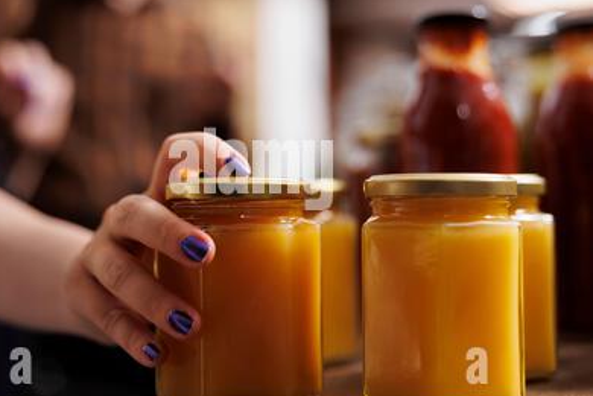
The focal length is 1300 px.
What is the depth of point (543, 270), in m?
0.683
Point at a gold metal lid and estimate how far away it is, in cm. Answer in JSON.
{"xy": [440, 185], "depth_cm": 56.3}
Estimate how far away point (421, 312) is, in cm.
56.7
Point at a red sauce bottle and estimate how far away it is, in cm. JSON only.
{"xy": [456, 104], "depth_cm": 74.6}
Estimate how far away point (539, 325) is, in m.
0.673
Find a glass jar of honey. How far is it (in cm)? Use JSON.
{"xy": [441, 288], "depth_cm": 56.4}
